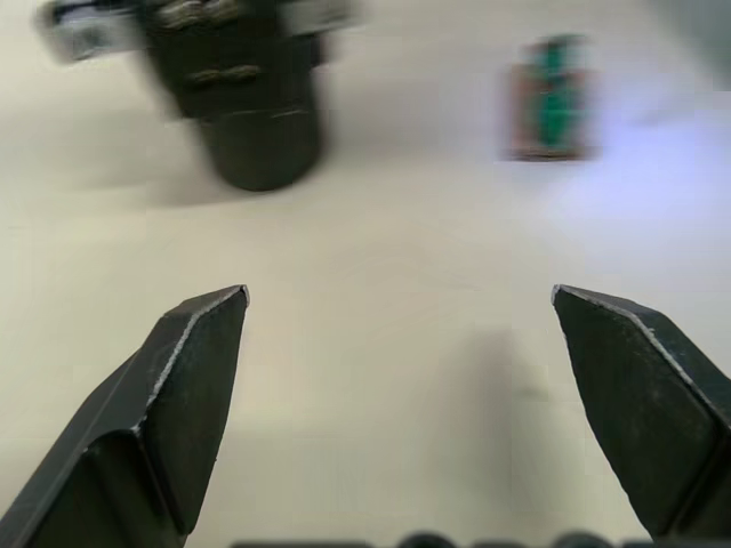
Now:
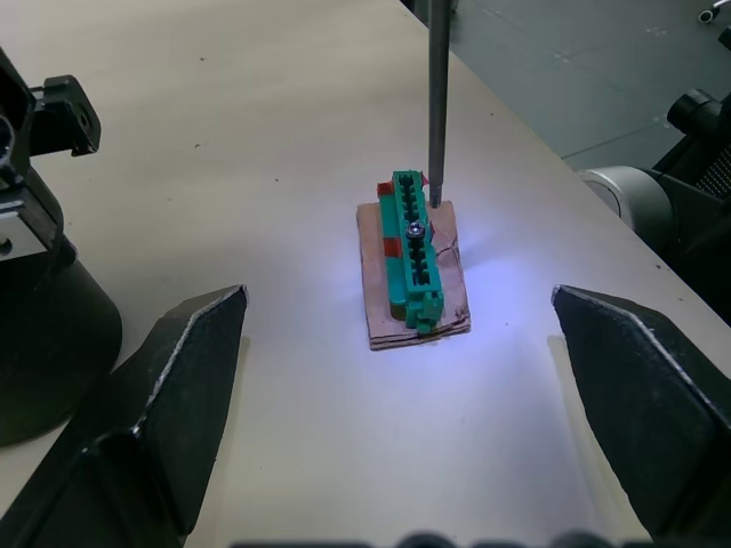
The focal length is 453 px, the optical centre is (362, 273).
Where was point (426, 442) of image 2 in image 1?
[509, 245]
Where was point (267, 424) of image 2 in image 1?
[395, 224]
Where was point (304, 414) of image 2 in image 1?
[421, 221]
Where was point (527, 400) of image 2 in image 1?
[586, 226]
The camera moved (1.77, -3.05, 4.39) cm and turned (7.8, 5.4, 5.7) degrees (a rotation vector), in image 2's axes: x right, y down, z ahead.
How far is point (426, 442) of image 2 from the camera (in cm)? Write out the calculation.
Same point in image 1: (509, 245)
Lens distortion: small
With the camera's turn undone = (509, 245) rotated by (-7.8, -5.4, -5.7) degrees = (463, 295)
Disparity in y = 295 - 442 = -147 px
Pixels from centre = 295 - 273 = 22 px
Depth = (focal length × move down - pixels from centre × move ahead) / disparity = (453 × (-3.05) - 22 × 4.39) / (-147) = (-1381.65 - 96.58) / (-147) = -1478.23 / (-147) = 10.1 cm
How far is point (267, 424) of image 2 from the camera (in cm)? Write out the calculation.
Same point in image 1: (395, 224)
Lens distortion: small
With the camera's turn undone = (395, 224) rotated by (-7.8, -5.4, -5.7) degrees = (350, 285)
Disparity in y = 285 - 424 = -139 px
Pixels from centre = 285 - 273 = 12 px
Depth = (focal length × move down - pixels from centre × move ahead) / disparity = (453 × (-3.05) - 12 × 4.39) / (-139) = (-1381.65 - 52.68) / (-139) = -1434.33 / (-139) = 10.3 cm
